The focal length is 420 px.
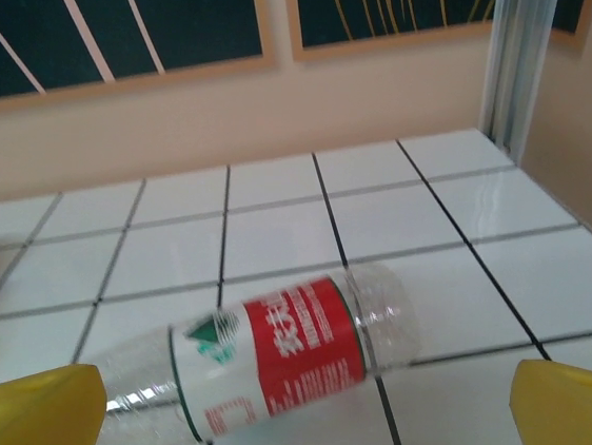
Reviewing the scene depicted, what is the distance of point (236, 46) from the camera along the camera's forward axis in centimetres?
43.5

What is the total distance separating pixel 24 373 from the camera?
0.280m

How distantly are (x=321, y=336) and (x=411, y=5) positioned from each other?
1.235 ft

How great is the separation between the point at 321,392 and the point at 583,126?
363mm

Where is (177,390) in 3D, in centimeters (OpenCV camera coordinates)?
(-5.5, 7.9, 19.2)

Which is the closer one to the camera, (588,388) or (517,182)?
(588,388)

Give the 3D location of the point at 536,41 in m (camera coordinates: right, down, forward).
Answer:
(0.250, -0.188, 0.431)

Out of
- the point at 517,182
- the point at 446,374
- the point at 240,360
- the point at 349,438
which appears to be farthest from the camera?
the point at 517,182

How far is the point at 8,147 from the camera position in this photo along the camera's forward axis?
18.22 inches

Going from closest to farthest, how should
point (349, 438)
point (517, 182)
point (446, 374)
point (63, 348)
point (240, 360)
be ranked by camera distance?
point (240, 360), point (349, 438), point (446, 374), point (63, 348), point (517, 182)

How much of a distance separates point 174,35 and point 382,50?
21.9 cm

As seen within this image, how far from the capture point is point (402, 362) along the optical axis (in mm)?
232

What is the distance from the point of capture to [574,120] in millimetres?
403

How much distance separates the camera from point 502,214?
0.356m

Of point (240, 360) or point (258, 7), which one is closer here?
point (240, 360)

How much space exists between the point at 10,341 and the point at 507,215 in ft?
1.338

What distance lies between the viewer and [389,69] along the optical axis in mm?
464

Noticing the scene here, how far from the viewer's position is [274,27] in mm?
429

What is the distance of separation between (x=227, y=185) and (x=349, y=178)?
0.132 metres

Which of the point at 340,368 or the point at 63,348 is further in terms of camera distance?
the point at 63,348

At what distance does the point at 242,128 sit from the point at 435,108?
228 millimetres

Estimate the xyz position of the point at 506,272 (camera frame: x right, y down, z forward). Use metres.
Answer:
(0.153, 0.037, 0.301)

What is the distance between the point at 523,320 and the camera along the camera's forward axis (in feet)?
0.871
